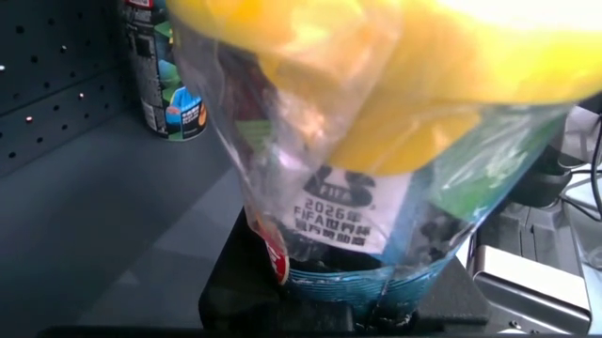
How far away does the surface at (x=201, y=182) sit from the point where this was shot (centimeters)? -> 32.8
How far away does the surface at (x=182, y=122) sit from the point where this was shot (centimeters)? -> 33.7
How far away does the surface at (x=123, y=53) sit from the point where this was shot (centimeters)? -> 32.9
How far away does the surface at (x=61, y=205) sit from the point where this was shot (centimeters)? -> 27.2
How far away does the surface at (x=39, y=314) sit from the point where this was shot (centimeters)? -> 21.3
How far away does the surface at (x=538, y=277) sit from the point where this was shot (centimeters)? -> 43.9
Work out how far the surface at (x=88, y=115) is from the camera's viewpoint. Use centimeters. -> 32.7
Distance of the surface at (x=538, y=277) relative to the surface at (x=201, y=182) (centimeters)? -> 47.2
